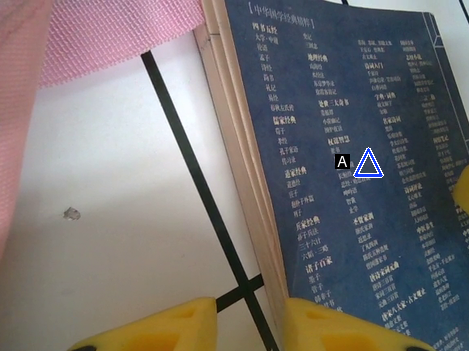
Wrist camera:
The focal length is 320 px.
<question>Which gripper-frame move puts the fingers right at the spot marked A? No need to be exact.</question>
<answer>right: 45 millimetres, then up: 29 millimetres, then forward: 47 millimetres</answer>
